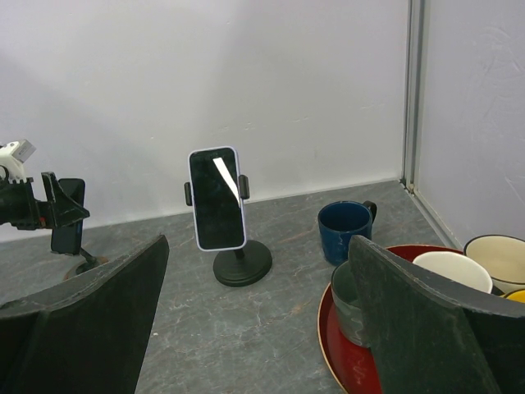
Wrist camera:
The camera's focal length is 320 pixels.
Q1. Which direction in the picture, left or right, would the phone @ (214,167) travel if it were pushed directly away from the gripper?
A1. left

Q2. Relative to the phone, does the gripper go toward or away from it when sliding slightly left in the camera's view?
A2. toward

